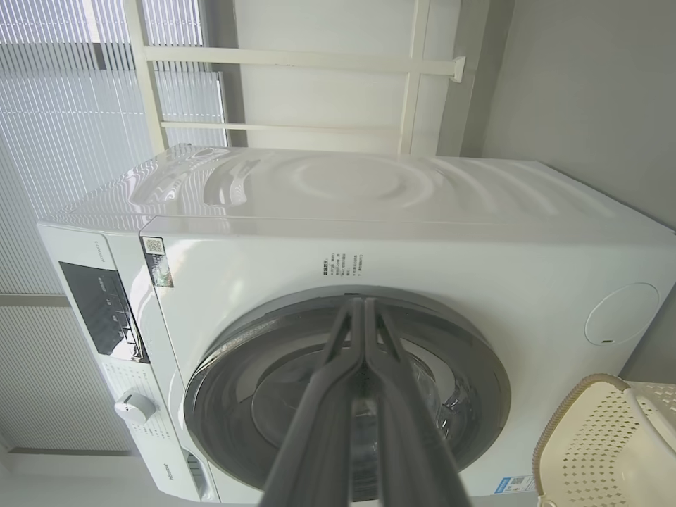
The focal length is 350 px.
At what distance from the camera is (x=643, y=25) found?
1.637 feet

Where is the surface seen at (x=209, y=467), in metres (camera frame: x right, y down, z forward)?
(-0.227, 0.378, 0.603)

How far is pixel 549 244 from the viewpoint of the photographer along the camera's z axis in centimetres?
39.3

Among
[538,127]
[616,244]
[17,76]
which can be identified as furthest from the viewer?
[17,76]

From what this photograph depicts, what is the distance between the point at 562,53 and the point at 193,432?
0.99 meters

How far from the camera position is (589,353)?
478 mm

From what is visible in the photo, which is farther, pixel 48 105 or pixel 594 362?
pixel 48 105

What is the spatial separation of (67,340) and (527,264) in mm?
2041

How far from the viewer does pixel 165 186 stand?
19.70 inches

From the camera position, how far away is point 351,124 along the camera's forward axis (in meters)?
1.12

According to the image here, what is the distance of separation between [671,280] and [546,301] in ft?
0.57

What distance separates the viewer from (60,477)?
1931 millimetres

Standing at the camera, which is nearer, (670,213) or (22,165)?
(670,213)

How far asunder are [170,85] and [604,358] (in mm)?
1265

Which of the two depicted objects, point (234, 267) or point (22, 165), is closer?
point (234, 267)

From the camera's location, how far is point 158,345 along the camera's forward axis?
18.10 inches

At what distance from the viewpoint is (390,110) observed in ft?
3.61

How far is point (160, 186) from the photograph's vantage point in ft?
1.64

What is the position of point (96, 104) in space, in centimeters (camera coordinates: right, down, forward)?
(-80.0, -49.2, 113.4)

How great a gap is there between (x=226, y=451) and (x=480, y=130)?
1.03 meters

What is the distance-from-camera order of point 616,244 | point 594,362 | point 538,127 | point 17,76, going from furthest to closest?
point 17,76 > point 538,127 > point 594,362 > point 616,244

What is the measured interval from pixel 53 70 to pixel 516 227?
141.3 cm

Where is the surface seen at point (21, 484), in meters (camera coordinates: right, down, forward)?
(-1.793, 1.309, 1.886)
